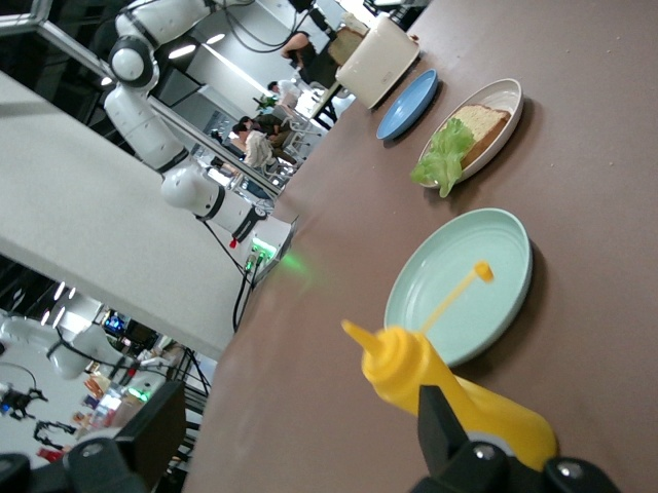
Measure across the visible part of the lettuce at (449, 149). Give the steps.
Physical size ≈ 9.5 cm
Opposite edges: (431, 182), (464, 125)
Apparent size = sqrt((464 - 431)^2 + (182 - 125)^2) = 66 px
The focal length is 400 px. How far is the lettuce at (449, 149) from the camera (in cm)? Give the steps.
Depth = focal length * physical size / apparent size = 400 * 9.5 / 66 = 57.6 cm
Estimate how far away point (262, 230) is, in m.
1.229
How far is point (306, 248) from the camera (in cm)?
103.5
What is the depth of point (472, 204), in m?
0.527
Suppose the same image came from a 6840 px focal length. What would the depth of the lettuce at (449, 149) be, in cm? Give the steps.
Depth = focal length * physical size / apparent size = 6840 * 9.5 / 66 = 984.5 cm
